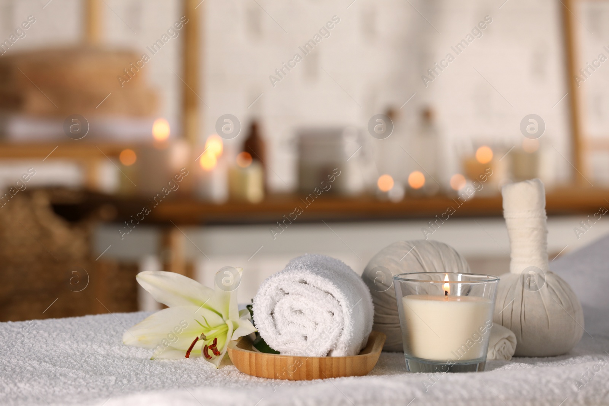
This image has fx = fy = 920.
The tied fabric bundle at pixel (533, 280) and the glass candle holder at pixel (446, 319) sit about 4.9 inches from each other.
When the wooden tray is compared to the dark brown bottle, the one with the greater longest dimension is the dark brown bottle.
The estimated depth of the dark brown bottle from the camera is 83.7 inches.
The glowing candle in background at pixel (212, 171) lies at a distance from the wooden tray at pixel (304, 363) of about 51.6 inches.
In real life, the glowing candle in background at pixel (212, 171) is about 5.8 inches long.
